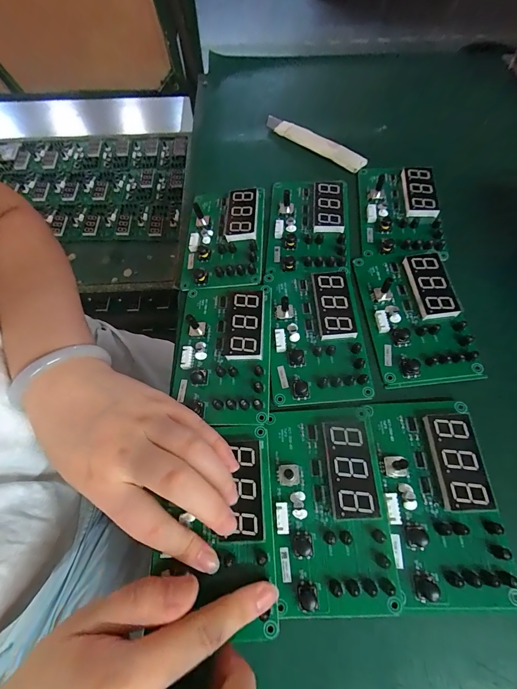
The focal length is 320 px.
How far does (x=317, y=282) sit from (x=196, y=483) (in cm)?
18.4

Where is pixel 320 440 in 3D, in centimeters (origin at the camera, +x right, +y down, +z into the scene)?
(4.4, 6.8, 22.7)

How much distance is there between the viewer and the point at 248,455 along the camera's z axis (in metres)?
0.22

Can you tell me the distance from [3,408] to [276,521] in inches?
7.67

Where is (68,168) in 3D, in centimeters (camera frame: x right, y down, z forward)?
(-52.2, -48.4, 88.3)

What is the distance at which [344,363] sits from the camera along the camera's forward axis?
9.94 inches

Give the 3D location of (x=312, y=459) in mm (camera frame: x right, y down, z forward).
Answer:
(38, 80, 223)

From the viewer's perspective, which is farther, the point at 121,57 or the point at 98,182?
the point at 98,182

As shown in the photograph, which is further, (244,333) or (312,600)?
(244,333)

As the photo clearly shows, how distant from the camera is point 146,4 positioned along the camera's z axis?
0.65 m

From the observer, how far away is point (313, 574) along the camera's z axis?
7.71 inches

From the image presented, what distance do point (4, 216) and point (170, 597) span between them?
32.1 centimetres

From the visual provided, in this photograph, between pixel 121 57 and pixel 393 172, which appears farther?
pixel 121 57

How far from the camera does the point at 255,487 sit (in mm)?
209

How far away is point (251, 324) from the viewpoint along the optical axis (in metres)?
0.26

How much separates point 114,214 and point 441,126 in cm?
72.0

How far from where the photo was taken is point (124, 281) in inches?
28.17

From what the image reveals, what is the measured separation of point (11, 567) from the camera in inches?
8.02

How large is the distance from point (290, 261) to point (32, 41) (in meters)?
0.89

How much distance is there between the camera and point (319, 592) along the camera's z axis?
194mm

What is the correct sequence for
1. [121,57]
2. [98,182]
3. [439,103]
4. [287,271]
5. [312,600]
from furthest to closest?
1. [98,182]
2. [121,57]
3. [439,103]
4. [287,271]
5. [312,600]

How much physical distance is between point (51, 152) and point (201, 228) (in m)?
0.88

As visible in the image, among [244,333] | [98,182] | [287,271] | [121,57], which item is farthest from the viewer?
[98,182]
